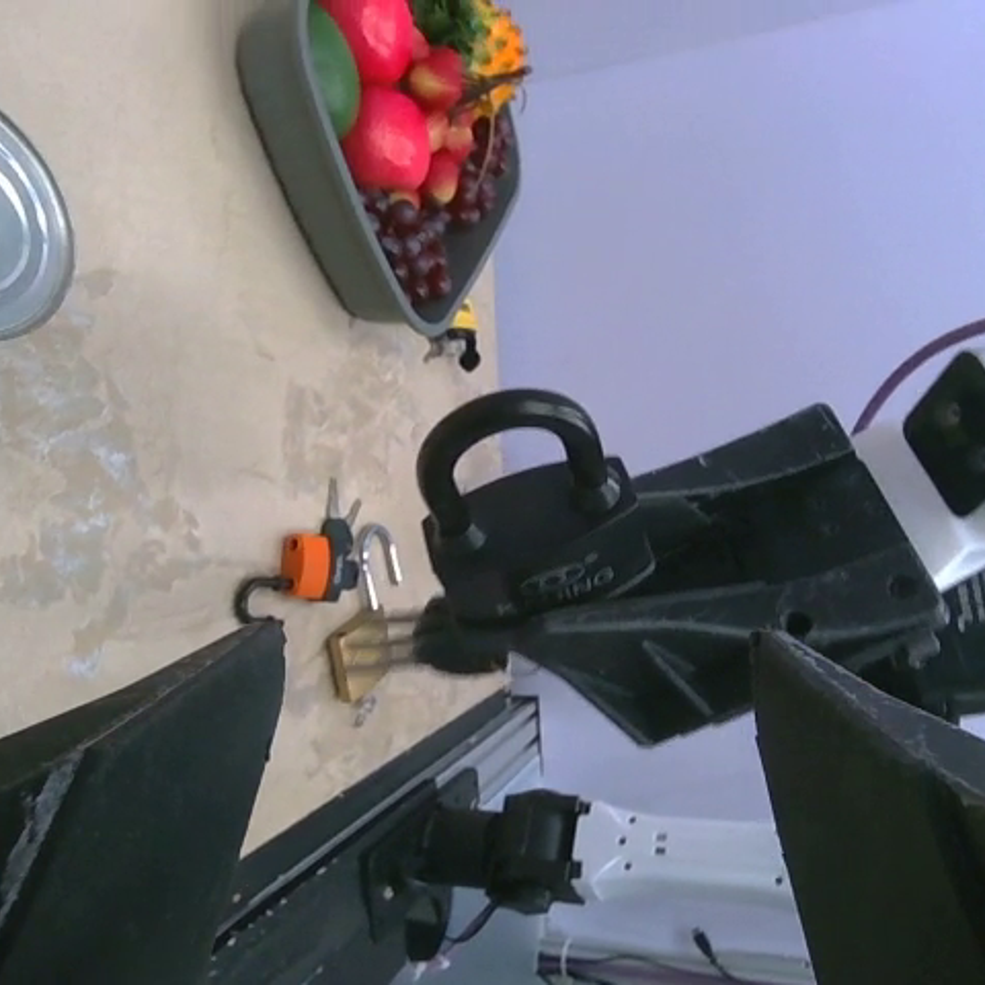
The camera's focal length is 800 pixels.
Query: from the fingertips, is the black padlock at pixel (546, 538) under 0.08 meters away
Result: yes
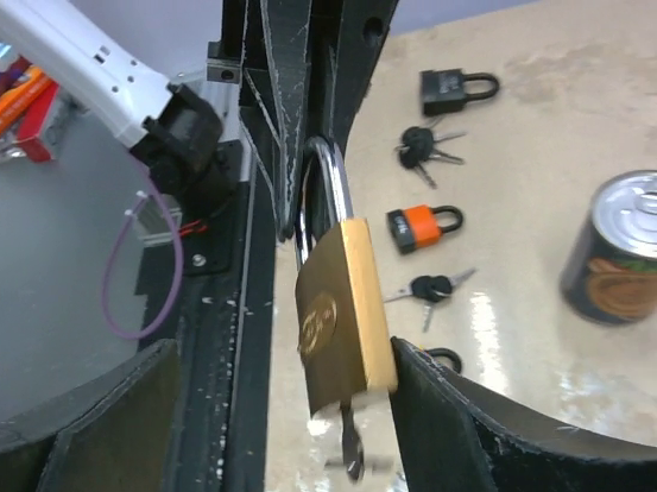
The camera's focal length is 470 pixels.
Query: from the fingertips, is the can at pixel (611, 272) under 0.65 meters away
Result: yes
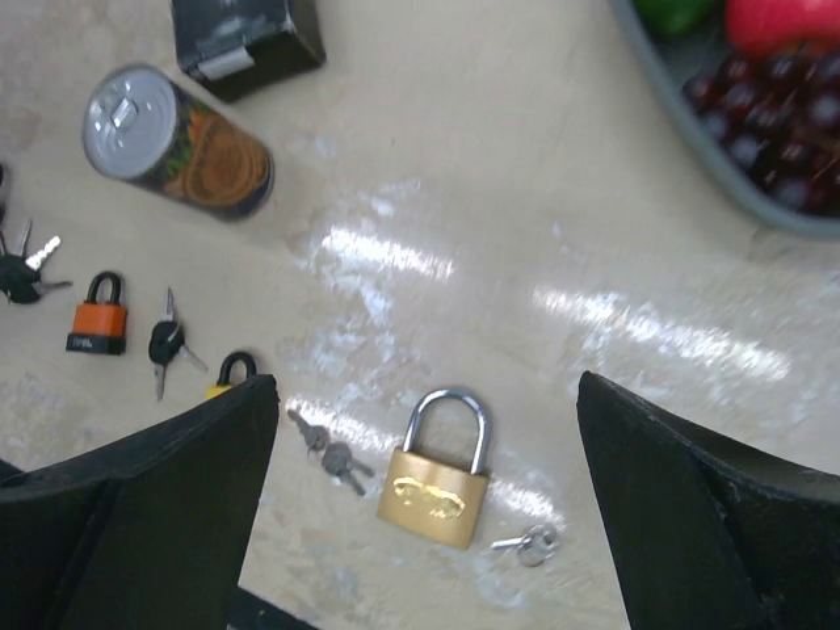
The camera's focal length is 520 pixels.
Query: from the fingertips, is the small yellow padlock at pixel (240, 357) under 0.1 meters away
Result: no
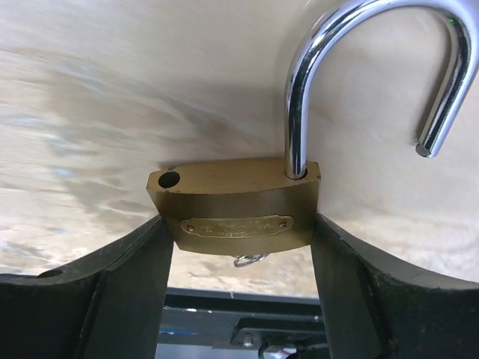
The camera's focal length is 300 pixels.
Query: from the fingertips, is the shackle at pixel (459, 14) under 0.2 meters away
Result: yes
